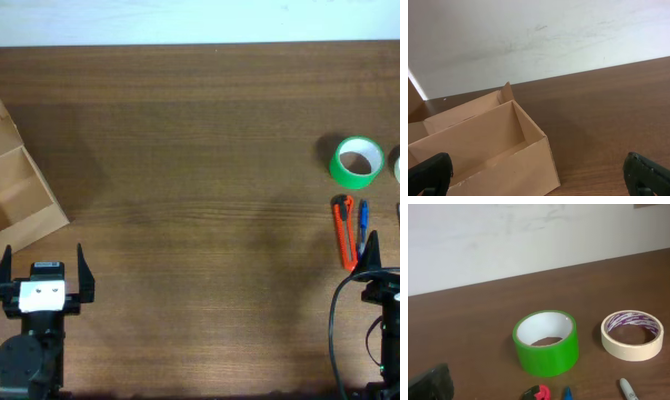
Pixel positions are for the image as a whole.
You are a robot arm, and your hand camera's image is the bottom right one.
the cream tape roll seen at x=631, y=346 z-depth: 31.0 centimetres
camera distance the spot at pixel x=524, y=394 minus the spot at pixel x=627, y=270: -26.1 centimetres
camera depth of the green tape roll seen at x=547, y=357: 30.7 centimetres
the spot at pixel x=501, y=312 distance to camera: 49.2 centimetres
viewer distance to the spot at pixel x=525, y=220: 56.7 centimetres
